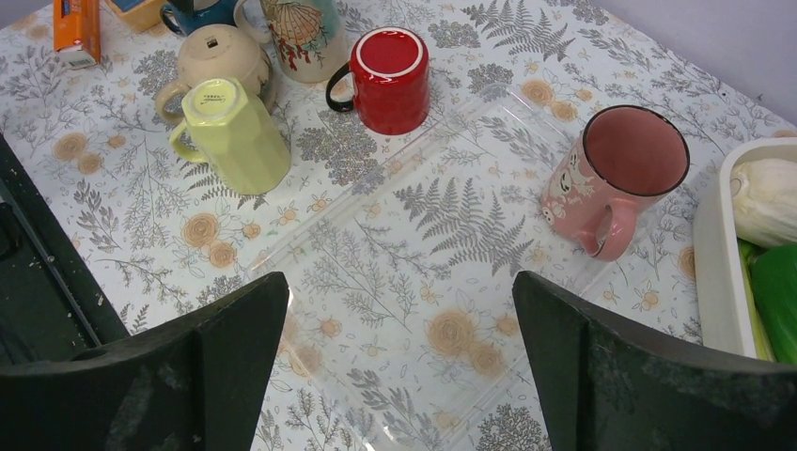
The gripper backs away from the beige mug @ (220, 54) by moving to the right.
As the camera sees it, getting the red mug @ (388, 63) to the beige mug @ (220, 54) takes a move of 176mm to the left, 13mm up and 5mm forward.
